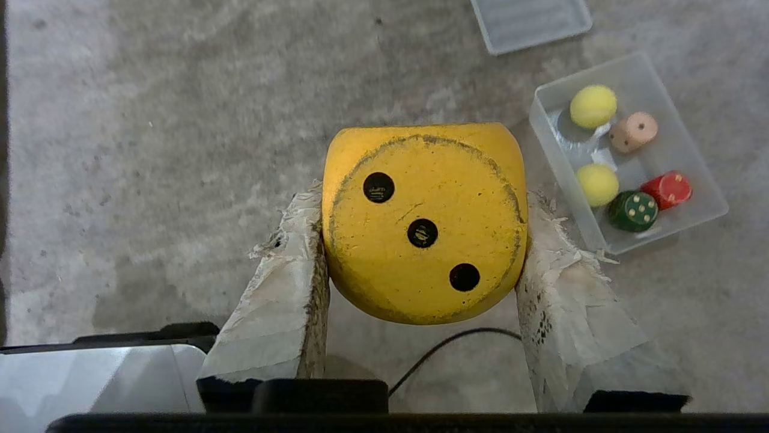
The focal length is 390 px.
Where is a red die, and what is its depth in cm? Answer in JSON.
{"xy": [666, 189], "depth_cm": 54.6}
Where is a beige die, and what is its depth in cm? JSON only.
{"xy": [634, 132], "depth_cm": 56.5}
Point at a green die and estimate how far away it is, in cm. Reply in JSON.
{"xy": [632, 211], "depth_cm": 54.5}
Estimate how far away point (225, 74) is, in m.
0.696
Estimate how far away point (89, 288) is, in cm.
64.9
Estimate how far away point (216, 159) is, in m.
0.669
